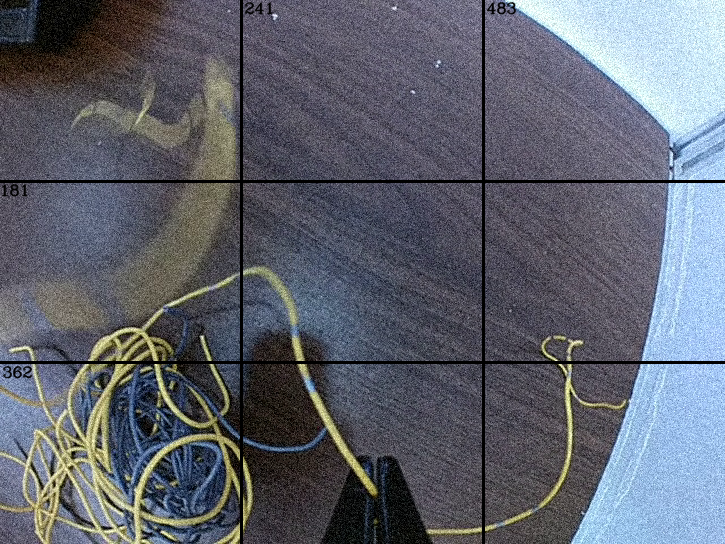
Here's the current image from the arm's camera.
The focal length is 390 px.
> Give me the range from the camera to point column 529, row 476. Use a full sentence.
The z-distance from the camera to point column 529, row 476 is 0.176 metres.
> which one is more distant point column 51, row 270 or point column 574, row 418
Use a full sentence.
Looking at point column 51, row 270 and point column 574, row 418, the one further back is point column 574, row 418.
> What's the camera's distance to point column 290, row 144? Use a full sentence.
Relative to the camera, point column 290, row 144 sits at a depth of 0.191 metres.
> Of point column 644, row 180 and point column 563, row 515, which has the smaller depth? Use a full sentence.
Between point column 563, row 515 and point column 644, row 180, the nearer to the camera turns out to be point column 563, row 515.
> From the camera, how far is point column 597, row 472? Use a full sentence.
From the look of it, point column 597, row 472 is 0.185 metres from the camera.
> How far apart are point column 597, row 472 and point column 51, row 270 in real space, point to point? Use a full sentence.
In the real scene, point column 597, row 472 and point column 51, row 270 are separated by 0.328 metres, point to point.
